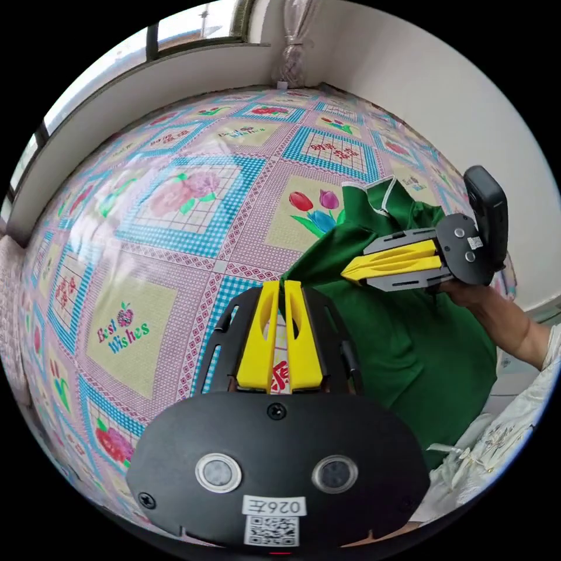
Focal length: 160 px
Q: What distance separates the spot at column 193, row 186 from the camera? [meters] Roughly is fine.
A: Roughly 0.31 m.
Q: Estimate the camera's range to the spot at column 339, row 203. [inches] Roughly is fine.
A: Around 13 in.
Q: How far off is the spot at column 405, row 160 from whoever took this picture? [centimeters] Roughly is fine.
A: It's roughly 49 cm from the lens.
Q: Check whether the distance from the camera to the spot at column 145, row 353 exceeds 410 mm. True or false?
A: False.
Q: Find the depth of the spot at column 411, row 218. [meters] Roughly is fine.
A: 0.33 m, roughly.
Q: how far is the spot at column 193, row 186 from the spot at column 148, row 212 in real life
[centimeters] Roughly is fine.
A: Looks like 12 cm.
